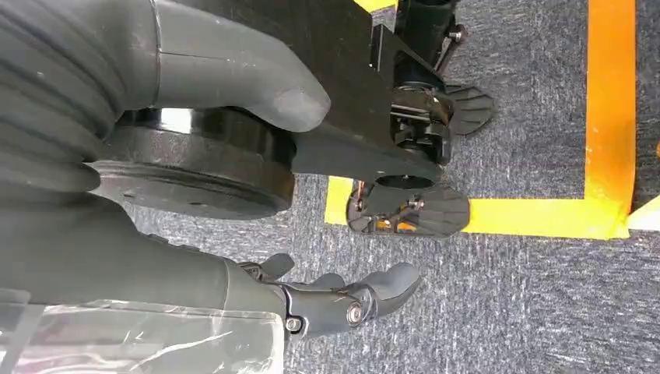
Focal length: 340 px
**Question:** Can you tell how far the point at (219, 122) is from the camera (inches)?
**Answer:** 5.9 inches

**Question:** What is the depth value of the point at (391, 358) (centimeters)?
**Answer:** 62.0 centimeters

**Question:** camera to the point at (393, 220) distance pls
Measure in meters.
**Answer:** 0.640 meters

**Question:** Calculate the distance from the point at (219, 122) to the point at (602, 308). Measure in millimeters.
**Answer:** 608 millimeters

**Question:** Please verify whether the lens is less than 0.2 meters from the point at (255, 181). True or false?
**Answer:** true

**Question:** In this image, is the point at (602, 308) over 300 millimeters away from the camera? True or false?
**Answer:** true

